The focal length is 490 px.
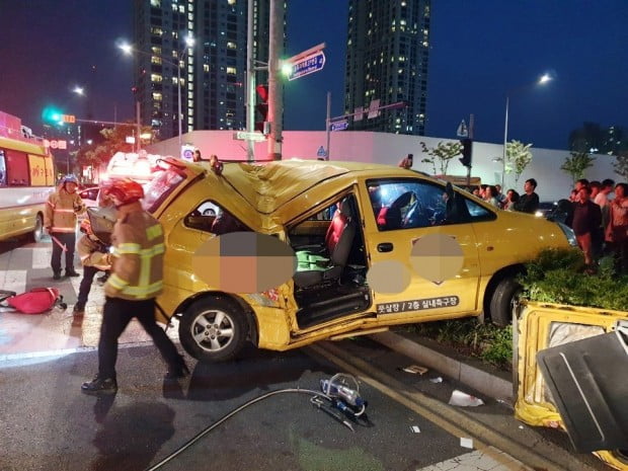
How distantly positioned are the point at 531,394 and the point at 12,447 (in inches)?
139

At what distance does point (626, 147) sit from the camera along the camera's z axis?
262ft

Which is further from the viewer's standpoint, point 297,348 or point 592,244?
point 592,244

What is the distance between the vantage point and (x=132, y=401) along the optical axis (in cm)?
396

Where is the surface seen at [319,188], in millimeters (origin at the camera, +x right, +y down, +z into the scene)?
(53, -447, 4750)

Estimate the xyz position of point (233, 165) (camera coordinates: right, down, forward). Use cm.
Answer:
(-94, -82, 578)

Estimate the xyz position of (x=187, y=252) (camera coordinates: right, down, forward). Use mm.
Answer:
(-1160, 158, 4551)

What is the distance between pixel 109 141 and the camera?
5481 cm

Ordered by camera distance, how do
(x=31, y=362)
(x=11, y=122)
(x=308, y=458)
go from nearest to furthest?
(x=308, y=458)
(x=31, y=362)
(x=11, y=122)

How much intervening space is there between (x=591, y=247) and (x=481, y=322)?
12.0 ft

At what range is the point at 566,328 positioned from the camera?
3281 millimetres

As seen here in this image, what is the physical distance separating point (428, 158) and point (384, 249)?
121 feet

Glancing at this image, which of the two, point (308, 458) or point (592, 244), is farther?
point (592, 244)

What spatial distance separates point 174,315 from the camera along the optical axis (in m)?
4.68

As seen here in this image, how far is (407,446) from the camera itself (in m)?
3.39

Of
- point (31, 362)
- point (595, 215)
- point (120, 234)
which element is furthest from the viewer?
point (595, 215)

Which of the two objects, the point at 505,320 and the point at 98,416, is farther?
the point at 505,320

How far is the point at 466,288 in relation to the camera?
4.90 meters

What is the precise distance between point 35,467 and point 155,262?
1.63 metres

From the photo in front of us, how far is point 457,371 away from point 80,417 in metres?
3.12

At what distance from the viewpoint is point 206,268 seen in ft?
14.9

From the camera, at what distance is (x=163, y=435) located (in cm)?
346

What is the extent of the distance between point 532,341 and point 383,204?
250cm
